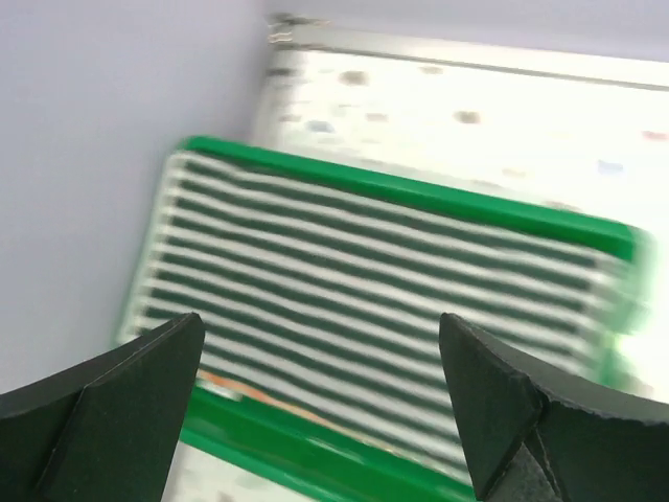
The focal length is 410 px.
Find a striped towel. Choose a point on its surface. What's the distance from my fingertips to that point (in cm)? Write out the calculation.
Where the fingertips would meet: pixel (318, 321), depth ~ 14.8 cm
Striped towel: pixel (321, 287), depth ~ 32.6 cm
Ahead = object depth - fingertip depth = 32.6 - 14.8 = 17.8 cm
Right of the fingertips ~ -0.8 cm
Down from the fingertips ~ 0.2 cm
Straight-line distance = sqrt(ahead**2 + right**2 + down**2) = sqrt(17.8**2 + (-0.8)**2 + 0.2**2) = 17.8 cm
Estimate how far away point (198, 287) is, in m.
0.342
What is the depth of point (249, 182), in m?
0.345
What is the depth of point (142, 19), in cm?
30.8
